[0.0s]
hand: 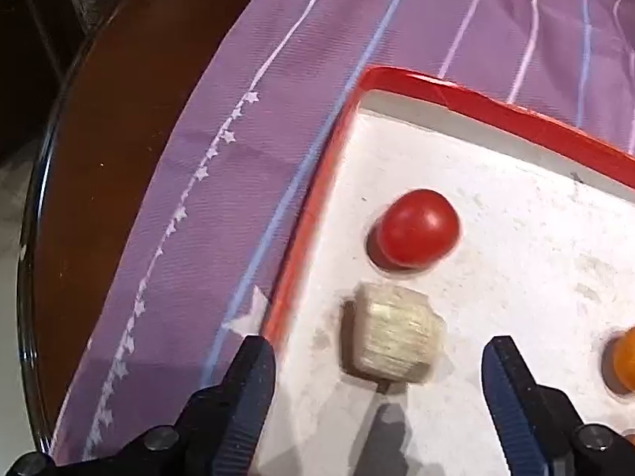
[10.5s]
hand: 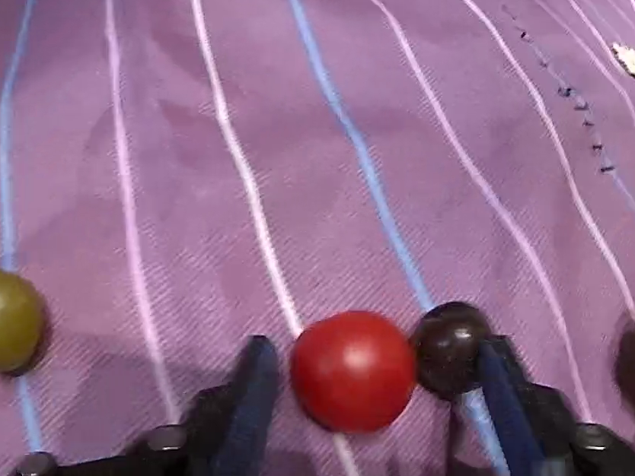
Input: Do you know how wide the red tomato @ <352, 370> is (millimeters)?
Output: 31
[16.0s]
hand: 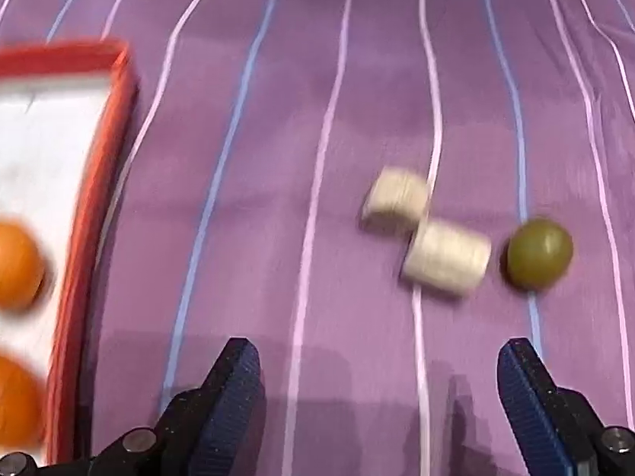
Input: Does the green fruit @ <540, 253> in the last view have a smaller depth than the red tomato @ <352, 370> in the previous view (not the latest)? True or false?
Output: False
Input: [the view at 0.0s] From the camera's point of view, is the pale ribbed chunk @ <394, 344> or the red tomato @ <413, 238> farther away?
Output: red tomato
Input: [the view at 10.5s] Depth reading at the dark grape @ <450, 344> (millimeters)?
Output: 122
